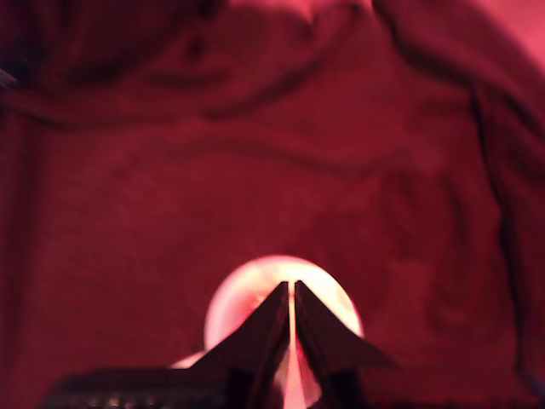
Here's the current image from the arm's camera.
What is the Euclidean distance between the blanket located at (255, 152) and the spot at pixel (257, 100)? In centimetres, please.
4.9cm
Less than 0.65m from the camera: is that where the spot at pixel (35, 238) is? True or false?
True
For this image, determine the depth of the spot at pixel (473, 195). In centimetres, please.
32.5cm
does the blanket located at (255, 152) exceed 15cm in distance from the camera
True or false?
True
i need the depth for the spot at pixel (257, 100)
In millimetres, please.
341mm
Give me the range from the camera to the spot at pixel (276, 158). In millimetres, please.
331mm
